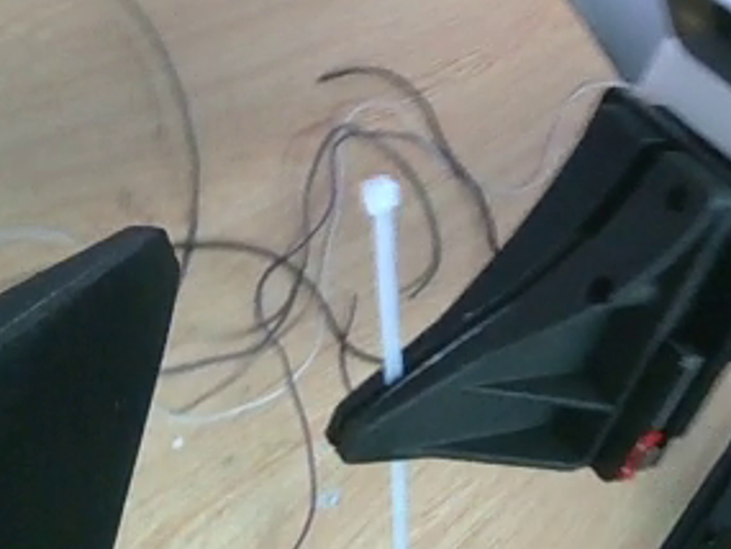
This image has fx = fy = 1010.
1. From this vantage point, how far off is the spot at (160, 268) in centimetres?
14.7 centimetres
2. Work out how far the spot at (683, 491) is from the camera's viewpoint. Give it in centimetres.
68.1 centimetres
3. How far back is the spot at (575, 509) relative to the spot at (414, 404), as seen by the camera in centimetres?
34.7 centimetres
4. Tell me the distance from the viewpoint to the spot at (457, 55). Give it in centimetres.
70.4 centimetres
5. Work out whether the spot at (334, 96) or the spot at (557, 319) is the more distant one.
the spot at (334, 96)
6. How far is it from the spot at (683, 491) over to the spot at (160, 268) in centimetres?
60.4 centimetres
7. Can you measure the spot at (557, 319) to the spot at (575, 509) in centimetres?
38.0 centimetres
